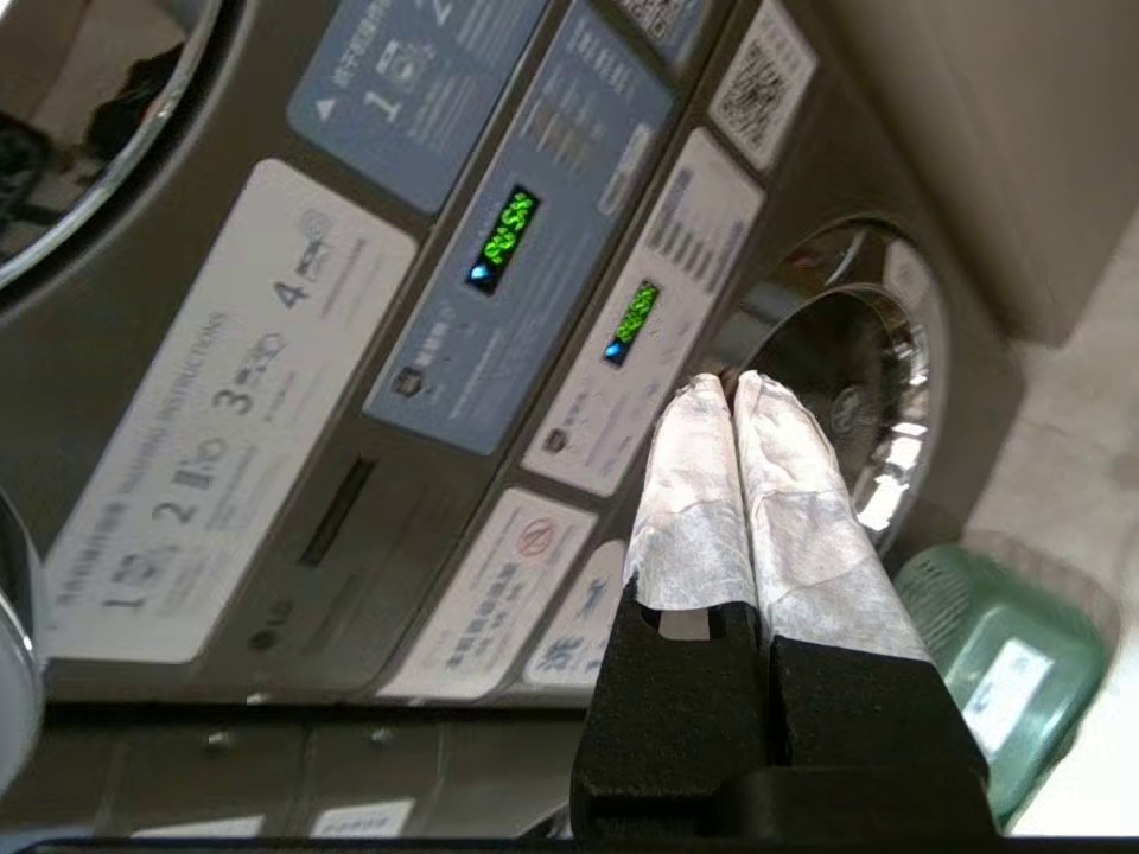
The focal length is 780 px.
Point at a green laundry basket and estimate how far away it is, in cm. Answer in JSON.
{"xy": [999, 654], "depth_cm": 117.2}
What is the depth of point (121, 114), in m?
0.338
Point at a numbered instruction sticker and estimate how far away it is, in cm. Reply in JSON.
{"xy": [309, 262], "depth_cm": 41.0}
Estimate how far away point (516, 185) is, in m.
0.477
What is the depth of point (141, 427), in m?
0.385
